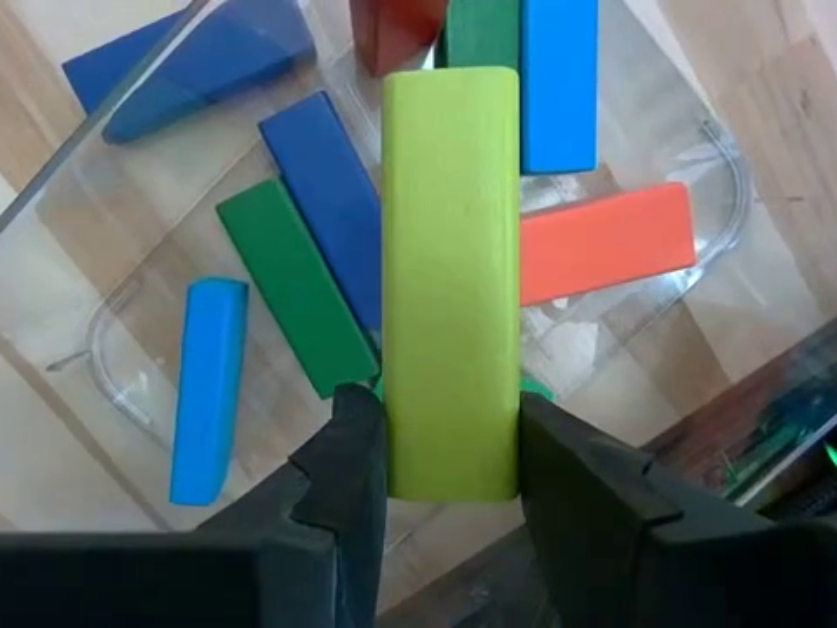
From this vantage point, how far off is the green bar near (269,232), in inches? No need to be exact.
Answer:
7 in
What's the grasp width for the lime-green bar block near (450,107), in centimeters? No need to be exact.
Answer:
2 cm
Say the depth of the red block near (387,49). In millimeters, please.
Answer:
174 mm
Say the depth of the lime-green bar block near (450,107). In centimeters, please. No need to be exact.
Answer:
9 cm
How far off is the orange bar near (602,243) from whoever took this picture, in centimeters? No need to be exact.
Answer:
19 cm
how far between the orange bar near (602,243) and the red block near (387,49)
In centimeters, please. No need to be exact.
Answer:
9 cm
